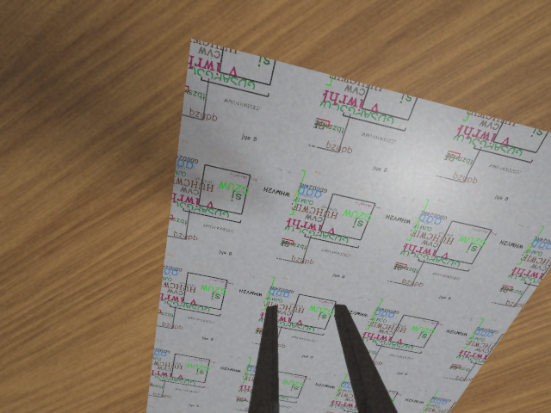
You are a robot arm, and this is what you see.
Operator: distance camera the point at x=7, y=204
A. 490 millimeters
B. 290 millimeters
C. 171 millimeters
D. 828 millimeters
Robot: C
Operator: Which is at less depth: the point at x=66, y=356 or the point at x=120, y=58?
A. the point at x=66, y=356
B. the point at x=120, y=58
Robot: B
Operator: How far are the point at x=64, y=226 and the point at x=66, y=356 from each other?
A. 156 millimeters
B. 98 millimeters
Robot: B
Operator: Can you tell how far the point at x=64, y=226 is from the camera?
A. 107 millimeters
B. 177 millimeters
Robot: B
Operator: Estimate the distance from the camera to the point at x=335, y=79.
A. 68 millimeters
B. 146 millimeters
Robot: B
